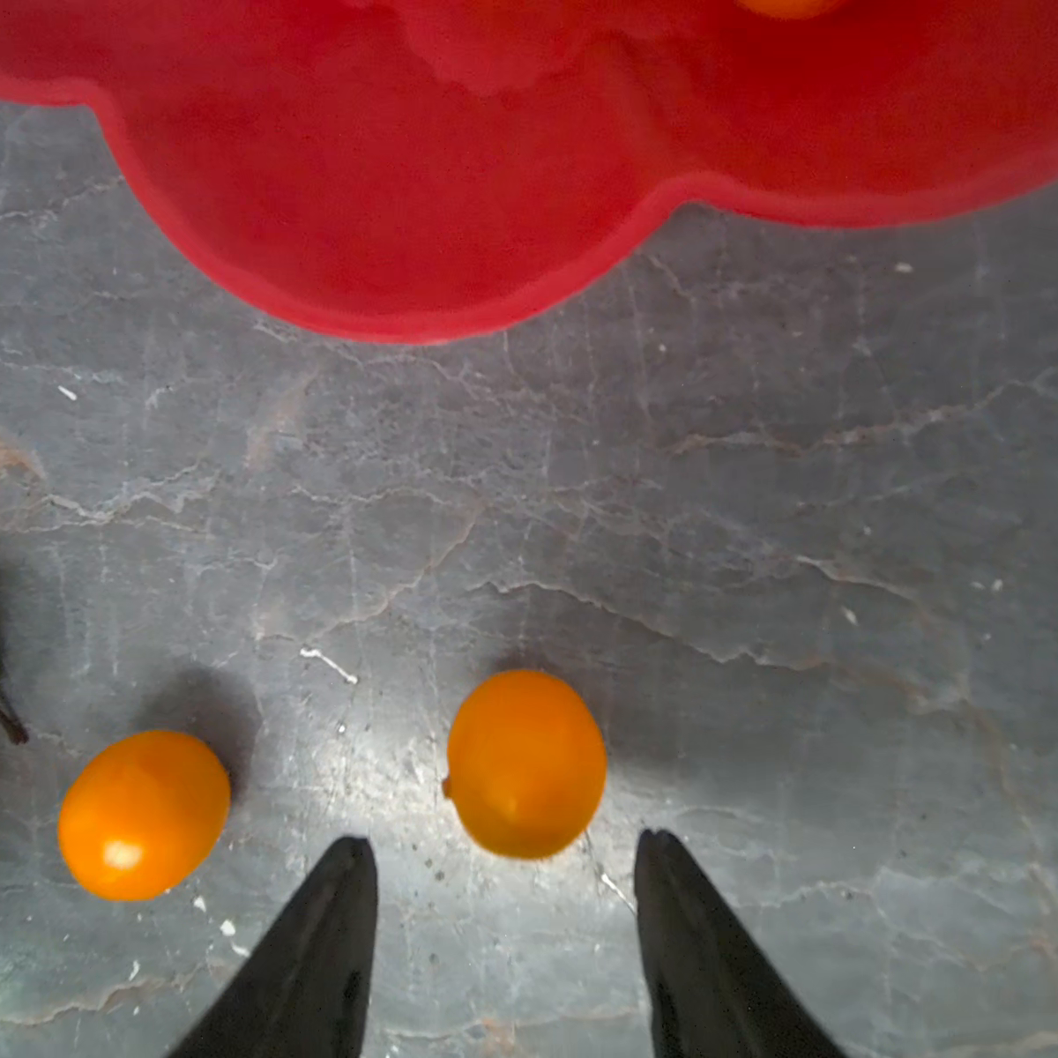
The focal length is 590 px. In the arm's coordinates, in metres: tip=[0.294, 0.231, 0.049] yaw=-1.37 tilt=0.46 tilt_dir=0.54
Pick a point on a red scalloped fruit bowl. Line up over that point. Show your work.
Red scalloped fruit bowl: at (406, 167)
Going straight down, the gripper lands at: (519, 826)
Gap right in the image ~ -0.020 m
Gap up in the image ~ 0.111 m
Image right, in the arm's axes = (cos(yaw), sin(yaw)) = (cos(-1.37), sin(-1.37)) = (0.199, -0.980)
Image up, in the arm's axes = (-sin(yaw), cos(yaw)) = (0.980, 0.199)
Move = gap right * image right + gap up * image up = -0.020 * (0.199, -0.980) + 0.111 * (0.980, 0.199) = (0.105, 0.042) m
New position = tip + move = (0.294, 0.231) + (0.105, 0.042) = (0.399, 0.273) m
Distance to move = sqrt(0.105**2 + 0.042**2) = 0.113 m
Already lined up (within 0.02 m)? 0.113 >= 0.02, so no
